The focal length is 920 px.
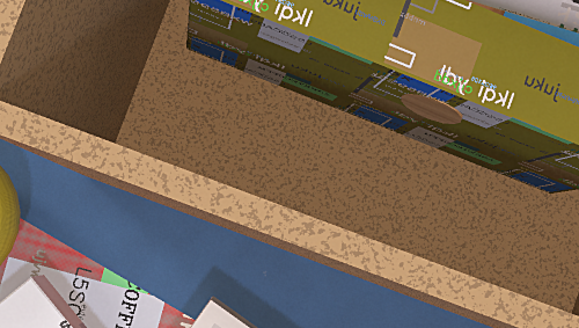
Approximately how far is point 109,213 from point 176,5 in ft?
0.360

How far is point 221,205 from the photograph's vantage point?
238 mm

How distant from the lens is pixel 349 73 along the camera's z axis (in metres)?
0.351

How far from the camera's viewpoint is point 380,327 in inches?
17.99

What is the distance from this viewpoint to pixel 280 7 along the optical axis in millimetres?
322

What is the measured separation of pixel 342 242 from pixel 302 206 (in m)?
0.218

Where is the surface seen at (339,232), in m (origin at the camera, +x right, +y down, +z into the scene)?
(0.013, 0.018, 0.239)

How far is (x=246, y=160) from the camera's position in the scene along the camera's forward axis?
0.457 meters

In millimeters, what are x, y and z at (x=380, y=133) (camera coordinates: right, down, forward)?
(46, -15, 462)

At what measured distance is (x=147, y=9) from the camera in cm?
41.2

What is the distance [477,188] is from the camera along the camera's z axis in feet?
1.518

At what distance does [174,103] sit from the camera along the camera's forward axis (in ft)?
1.501

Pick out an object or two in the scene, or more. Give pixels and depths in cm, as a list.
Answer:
- box (427, 50): 32.7 cm
